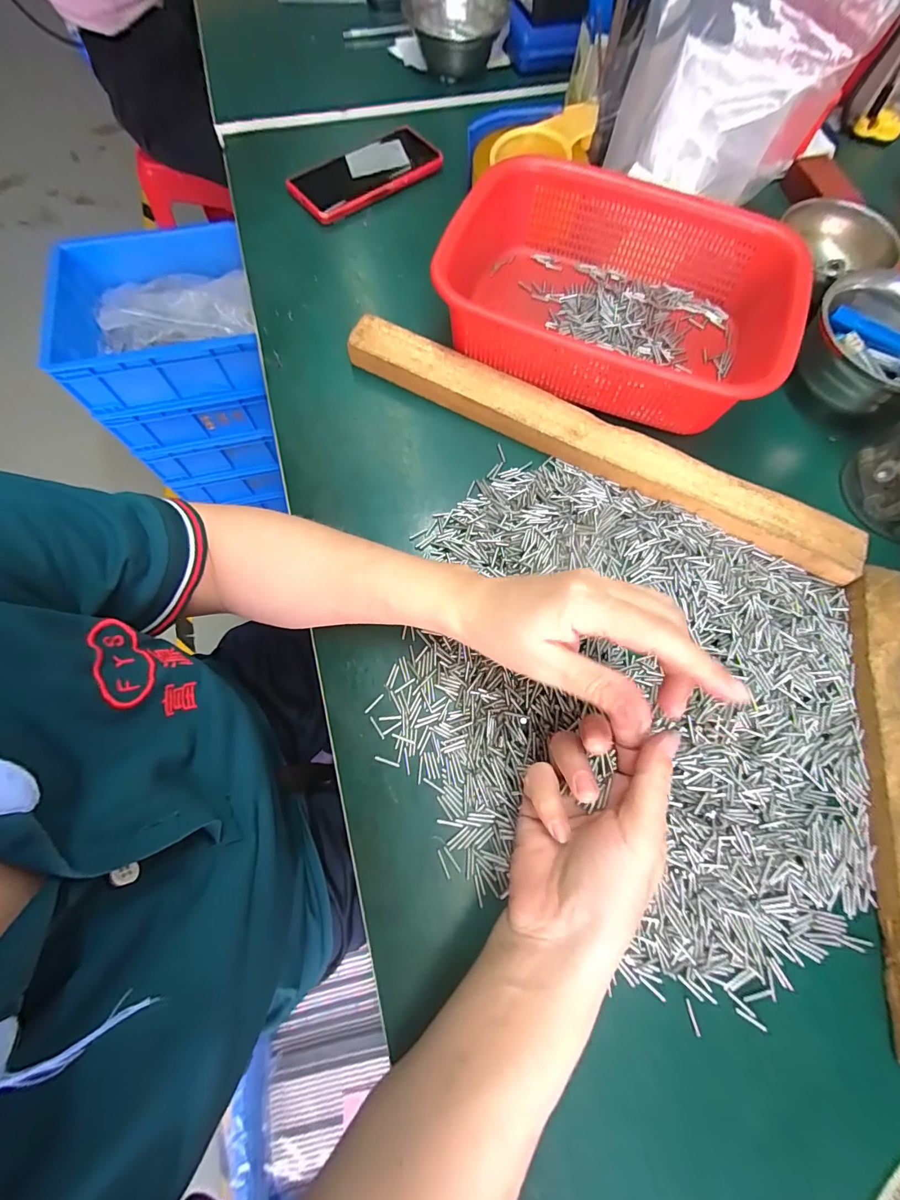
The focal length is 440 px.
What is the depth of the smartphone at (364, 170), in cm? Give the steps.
Edge pixels: (301, 206), (432, 145)
Actual span across the line of sight ≈ 16.1 cm
Span in the image = √((432 - 301)² + (206 - 145)²) = 145 px
Distance = focal length · actual span / span in the image = 440 · 16.1 / 145 = 48.9 cm
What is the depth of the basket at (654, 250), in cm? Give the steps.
Edge pixels: (437, 245), (801, 347)
Actual span across the line of sight ≈ 32.8 cm
Span in the image = √((801 - 437)² + (347 - 245)²) = 378 px
Distance = focal length · actual span / span in the image = 440 · 32.8 / 378 = 38.2 cm
